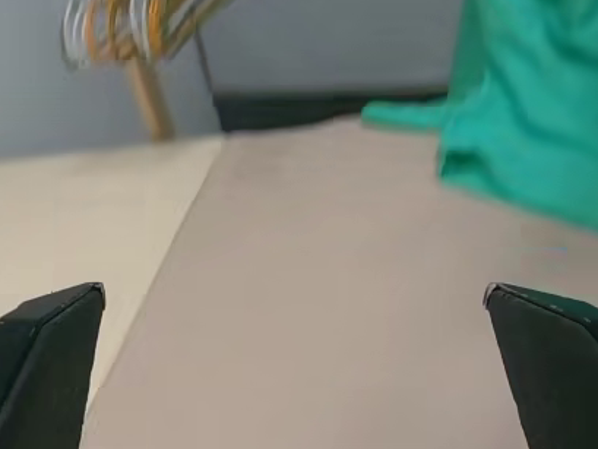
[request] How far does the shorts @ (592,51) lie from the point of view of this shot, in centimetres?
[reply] 51cm.
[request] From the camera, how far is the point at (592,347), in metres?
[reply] 0.08m.
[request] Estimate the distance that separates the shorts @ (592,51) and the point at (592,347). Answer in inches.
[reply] 20in.
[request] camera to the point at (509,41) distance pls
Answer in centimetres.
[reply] 54cm.
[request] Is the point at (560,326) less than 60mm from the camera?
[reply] No.
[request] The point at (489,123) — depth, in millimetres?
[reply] 545mm.
